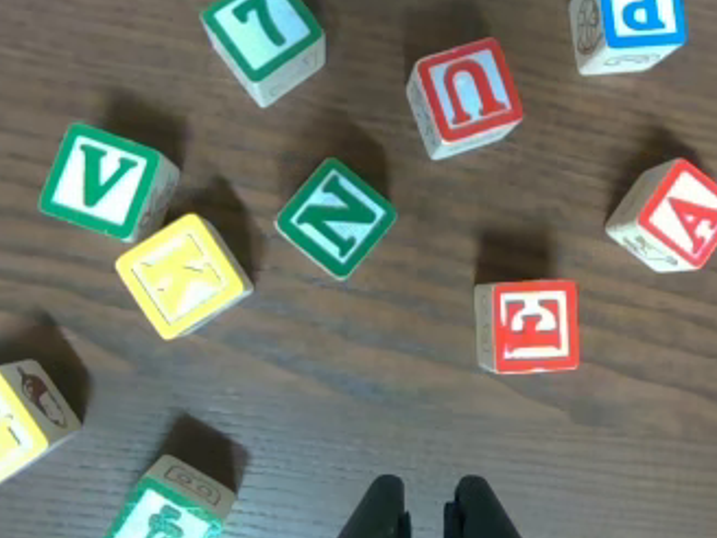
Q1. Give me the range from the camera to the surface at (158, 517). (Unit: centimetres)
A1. That's 22.7 cm.

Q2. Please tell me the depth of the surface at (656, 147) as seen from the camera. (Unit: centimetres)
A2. Close to 26.8 cm.

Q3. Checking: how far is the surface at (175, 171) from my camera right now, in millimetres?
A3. 251 mm or so.

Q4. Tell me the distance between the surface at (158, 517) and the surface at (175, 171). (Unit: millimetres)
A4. 113 mm

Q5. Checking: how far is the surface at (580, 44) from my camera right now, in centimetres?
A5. 26.1 cm, roughly.

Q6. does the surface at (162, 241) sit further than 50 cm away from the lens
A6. no

